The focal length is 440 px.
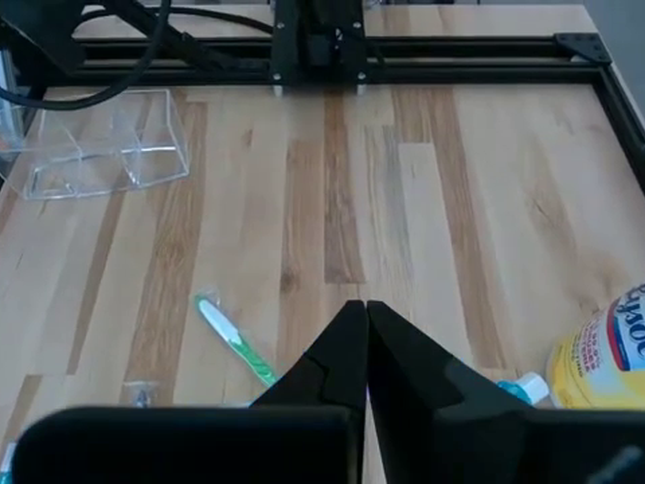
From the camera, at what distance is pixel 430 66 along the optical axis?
572 mm

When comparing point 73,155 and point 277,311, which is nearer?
point 277,311

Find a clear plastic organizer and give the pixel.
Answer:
(96, 148)

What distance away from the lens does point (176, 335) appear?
0.400m

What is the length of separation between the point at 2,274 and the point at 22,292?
0.107 feet

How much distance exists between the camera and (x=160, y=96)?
563mm

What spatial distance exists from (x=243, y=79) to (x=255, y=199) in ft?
0.625

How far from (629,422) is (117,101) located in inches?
24.71

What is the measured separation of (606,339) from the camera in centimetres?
29.5

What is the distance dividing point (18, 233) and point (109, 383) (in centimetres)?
20.5

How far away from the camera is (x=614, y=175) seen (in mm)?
496

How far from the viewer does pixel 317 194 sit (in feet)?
1.583

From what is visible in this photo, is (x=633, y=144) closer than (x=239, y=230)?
No

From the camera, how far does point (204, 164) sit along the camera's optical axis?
1.657 feet

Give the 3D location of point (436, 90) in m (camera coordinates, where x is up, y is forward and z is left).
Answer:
(0.197, 0.568, -0.148)

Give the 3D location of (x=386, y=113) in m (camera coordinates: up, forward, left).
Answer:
(0.160, 0.546, -0.080)

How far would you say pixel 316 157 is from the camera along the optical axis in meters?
0.510

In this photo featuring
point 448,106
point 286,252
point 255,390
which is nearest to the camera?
point 255,390
